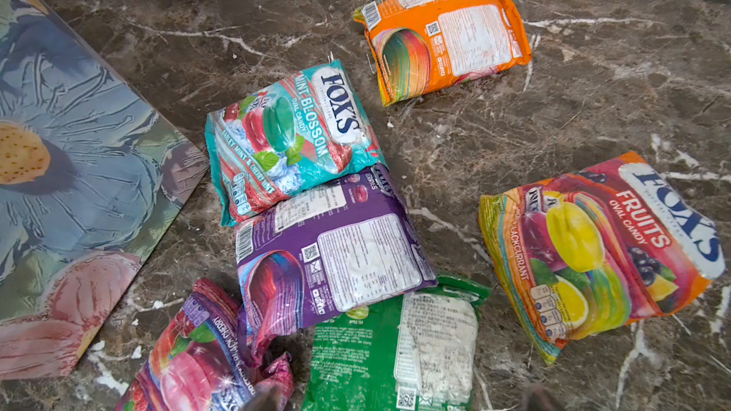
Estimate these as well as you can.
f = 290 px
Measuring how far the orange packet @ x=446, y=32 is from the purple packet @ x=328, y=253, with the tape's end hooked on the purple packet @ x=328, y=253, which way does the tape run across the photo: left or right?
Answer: right
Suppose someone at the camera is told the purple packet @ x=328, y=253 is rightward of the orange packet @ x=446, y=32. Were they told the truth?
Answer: no
